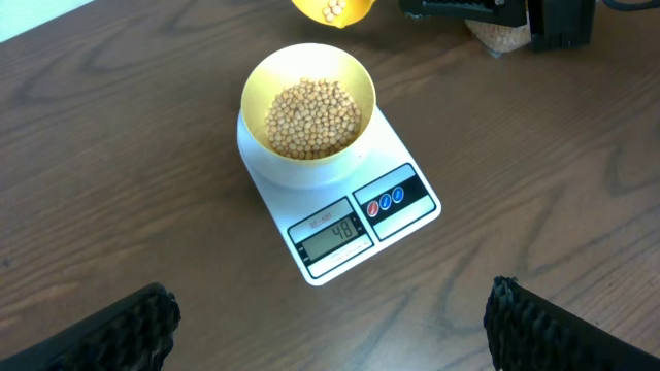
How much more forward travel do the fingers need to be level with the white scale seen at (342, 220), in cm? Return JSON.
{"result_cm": 20.8}
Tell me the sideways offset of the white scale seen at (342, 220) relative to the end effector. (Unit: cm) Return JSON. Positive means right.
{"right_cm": 1.0}
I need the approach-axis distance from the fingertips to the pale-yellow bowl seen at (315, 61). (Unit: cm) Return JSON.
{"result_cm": 27.7}
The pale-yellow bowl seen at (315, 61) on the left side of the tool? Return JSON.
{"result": true}
